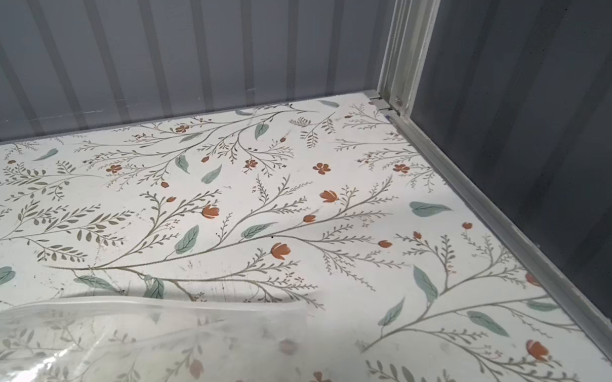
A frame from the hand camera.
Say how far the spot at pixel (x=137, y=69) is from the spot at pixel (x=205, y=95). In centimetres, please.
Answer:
Approximately 8.8 centimetres
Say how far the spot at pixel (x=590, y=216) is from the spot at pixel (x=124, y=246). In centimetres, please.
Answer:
Approximately 36.3 centimetres
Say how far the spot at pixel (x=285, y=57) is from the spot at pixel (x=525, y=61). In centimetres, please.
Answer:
Approximately 25.1 centimetres
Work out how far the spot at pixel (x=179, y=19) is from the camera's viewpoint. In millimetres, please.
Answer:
Approximately 389 millimetres
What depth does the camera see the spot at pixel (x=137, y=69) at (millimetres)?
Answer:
Approximately 404 millimetres
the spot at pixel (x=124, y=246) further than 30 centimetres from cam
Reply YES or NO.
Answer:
NO
